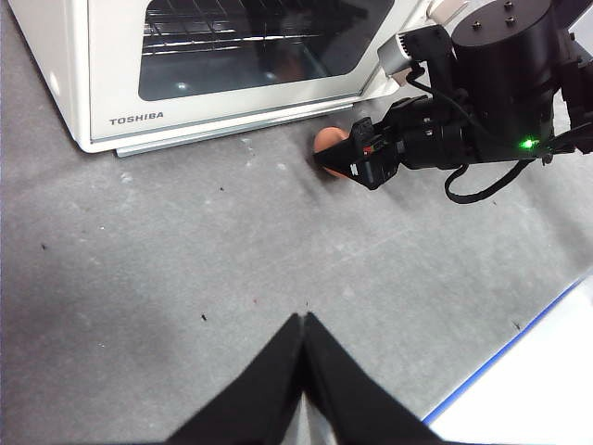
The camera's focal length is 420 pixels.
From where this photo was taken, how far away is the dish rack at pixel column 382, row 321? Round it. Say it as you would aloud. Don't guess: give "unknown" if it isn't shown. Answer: unknown
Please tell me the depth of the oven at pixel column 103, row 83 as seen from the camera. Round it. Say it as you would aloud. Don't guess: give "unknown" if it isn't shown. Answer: twenty-seven centimetres
